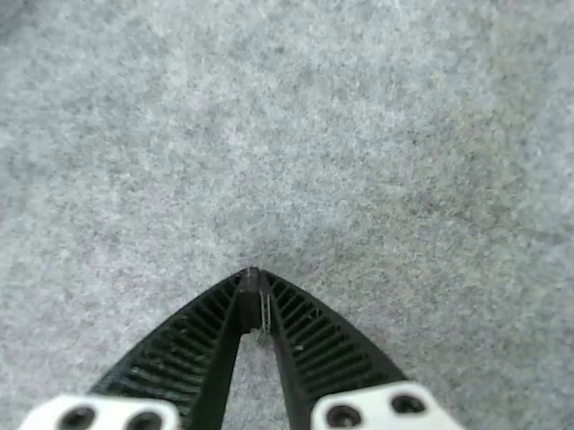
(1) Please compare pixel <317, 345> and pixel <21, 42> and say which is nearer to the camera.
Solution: pixel <317, 345>
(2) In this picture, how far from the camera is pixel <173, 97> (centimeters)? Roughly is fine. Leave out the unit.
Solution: 12
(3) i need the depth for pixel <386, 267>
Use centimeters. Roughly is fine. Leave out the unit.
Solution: 12
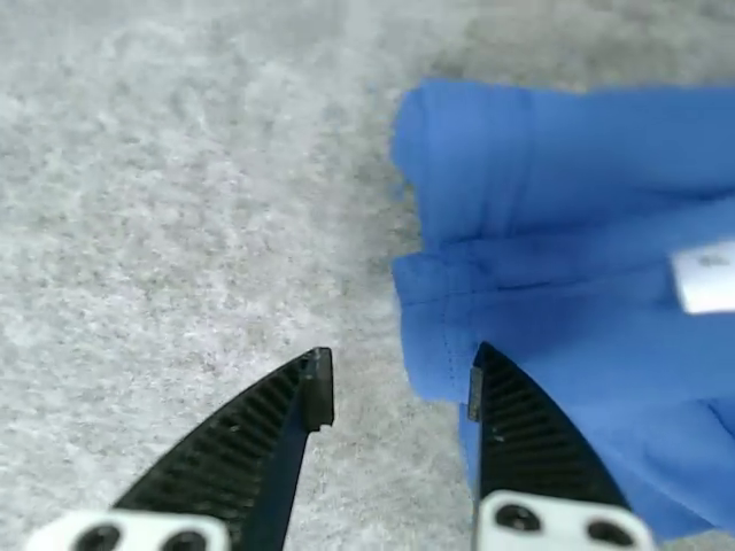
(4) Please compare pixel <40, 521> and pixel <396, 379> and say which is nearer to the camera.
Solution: pixel <396, 379>
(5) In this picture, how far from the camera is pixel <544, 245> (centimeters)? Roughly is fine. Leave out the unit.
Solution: 13
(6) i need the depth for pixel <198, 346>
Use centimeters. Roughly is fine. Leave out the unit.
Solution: 15
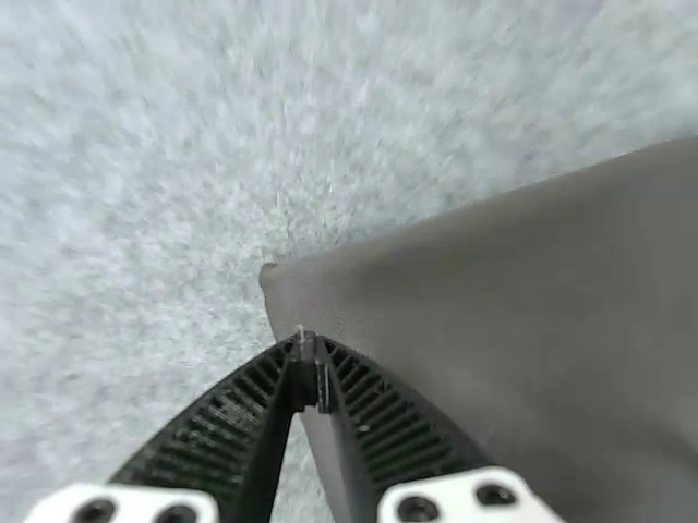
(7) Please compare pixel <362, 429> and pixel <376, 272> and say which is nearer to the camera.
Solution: pixel <362, 429>
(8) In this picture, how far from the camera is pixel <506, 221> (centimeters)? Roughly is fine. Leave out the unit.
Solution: 18
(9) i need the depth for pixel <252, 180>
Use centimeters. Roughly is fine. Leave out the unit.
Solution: 18
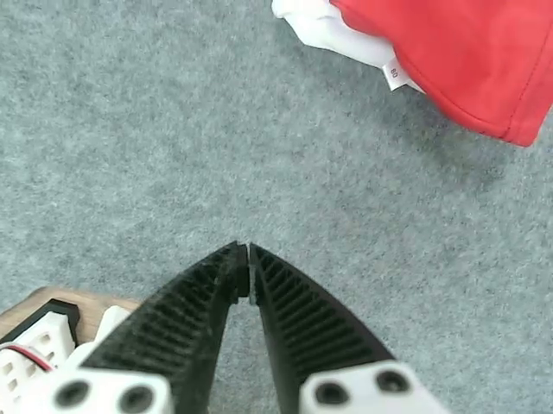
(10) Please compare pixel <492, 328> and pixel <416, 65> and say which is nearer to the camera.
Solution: pixel <416, 65>
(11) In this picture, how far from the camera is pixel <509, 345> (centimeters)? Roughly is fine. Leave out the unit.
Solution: 29
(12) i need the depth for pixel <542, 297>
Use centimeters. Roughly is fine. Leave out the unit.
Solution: 29
